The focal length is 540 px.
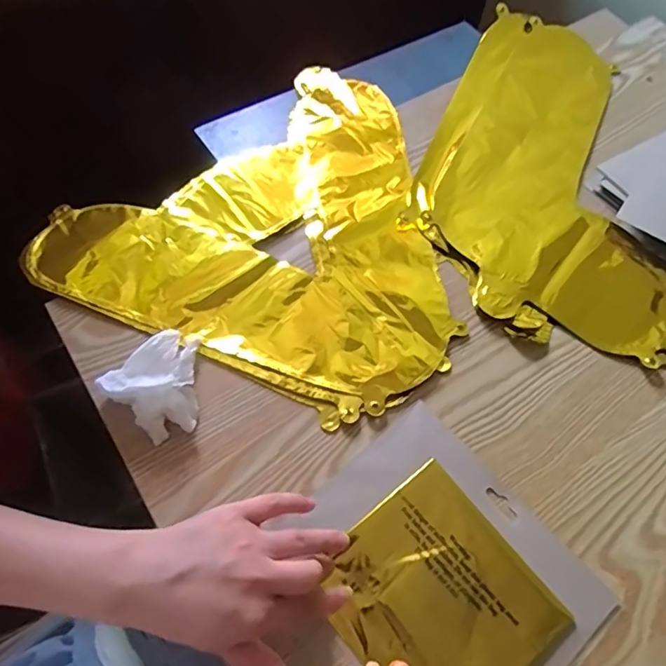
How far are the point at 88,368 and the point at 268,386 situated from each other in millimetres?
146

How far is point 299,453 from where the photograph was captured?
1.353 ft

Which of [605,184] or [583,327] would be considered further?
[605,184]

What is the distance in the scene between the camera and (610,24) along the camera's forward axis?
709 millimetres

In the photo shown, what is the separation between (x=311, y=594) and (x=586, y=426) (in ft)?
0.845

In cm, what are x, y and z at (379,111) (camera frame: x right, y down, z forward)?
(5.3, -25.0, 60.5)

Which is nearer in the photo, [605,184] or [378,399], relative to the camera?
[378,399]

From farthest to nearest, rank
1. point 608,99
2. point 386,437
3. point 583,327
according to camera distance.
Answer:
point 608,99 > point 583,327 > point 386,437

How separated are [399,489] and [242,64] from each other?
3.223ft

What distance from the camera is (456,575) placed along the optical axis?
37.2cm

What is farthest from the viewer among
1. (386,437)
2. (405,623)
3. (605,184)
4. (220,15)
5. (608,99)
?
(220,15)

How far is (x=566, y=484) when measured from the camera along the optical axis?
413 millimetres

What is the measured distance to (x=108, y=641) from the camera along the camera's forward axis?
48.1cm

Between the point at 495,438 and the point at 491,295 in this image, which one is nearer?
the point at 495,438

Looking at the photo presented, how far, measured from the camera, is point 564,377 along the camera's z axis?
45.7 centimetres

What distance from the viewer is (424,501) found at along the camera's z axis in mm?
393

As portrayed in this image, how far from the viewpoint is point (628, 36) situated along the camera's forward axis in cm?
69.6

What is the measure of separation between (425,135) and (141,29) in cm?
60.9

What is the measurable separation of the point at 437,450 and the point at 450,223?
0.742ft

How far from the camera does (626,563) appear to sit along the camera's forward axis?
386 millimetres

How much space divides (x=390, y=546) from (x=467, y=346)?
0.591 feet

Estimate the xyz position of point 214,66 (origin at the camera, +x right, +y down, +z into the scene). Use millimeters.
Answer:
(-234, -527, 1060)

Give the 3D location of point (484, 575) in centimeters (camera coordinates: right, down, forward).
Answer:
(10.5, 16.9, 37.3)
